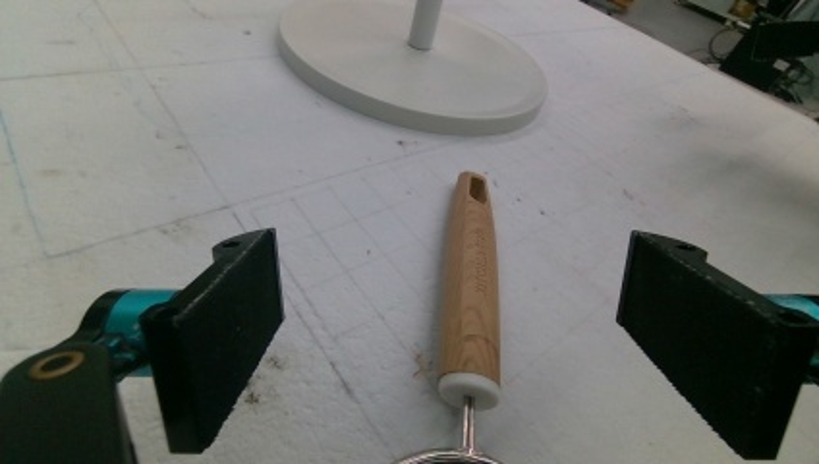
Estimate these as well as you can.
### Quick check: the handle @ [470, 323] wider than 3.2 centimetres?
nope

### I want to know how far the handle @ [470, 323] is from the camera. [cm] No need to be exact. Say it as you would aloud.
fifteen centimetres

